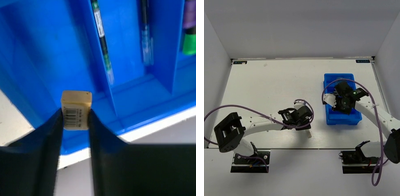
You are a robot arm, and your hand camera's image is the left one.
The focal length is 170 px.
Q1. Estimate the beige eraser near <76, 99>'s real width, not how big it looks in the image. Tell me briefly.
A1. About 21 mm, judging by the image.

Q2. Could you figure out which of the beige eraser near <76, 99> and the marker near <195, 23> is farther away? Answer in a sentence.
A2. The marker is deeper.

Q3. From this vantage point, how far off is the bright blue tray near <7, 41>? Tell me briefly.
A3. About 169 mm from the camera.

